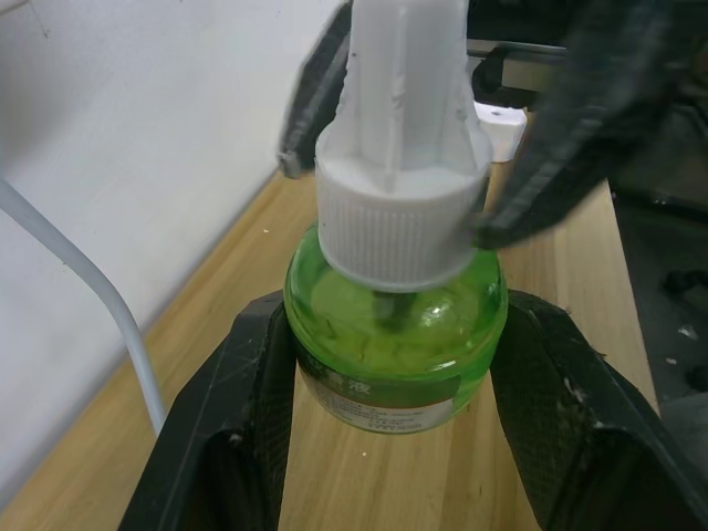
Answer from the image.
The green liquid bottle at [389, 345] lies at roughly 6.8 cm from the camera.
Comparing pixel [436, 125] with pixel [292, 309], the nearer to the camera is pixel [436, 125].
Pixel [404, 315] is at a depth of 6.7 cm.
